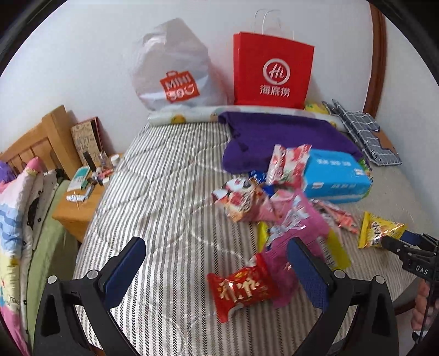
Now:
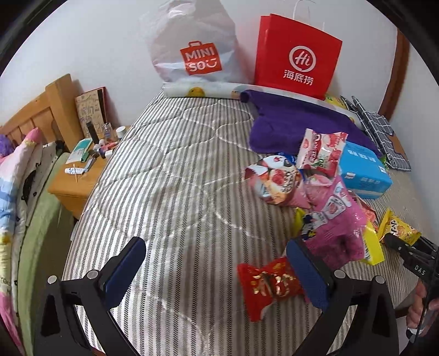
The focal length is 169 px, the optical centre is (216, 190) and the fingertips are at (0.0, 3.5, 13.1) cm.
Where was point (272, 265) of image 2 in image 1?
[235, 274]
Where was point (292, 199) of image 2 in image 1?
[258, 214]
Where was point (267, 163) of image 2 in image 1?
[229, 187]
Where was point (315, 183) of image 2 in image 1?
[276, 198]
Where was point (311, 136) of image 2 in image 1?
[279, 152]
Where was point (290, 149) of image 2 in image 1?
[262, 167]
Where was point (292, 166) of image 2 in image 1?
[250, 187]
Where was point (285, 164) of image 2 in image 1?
[244, 186]
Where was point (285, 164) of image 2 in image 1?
[244, 185]
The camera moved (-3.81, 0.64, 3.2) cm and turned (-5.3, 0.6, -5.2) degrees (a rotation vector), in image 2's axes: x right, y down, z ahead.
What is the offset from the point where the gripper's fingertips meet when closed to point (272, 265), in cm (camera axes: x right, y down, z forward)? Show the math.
Match in image 1: (235, 274)
Lens distortion: too large to triangulate
Estimated depth ≈ 13.0 cm
Right of the camera ≈ 4.8 cm
Down from the camera ≈ 6.5 cm
From the fingertips = (right, down, depth) − fingertips = (4.8, 6.5, 13.0) − (0.0, 3.5, 13.1) = (4.8, 3.0, -0.1) cm
Would the fingertips close on that exact spot? no
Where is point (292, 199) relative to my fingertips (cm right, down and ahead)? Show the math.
Match in image 1: (258, 214)
Lens distortion: too large to triangulate
Estimated depth ≈ 18.2 cm
Right of the camera ≈ 8.8 cm
Down from the camera ≈ 1.1 cm
From the fingertips = (right, down, depth) − fingertips = (8.8, 1.1, 18.2) − (0.0, 3.5, 13.1) = (8.8, -2.4, 5.1) cm
Would the fingertips close on that exact spot? no
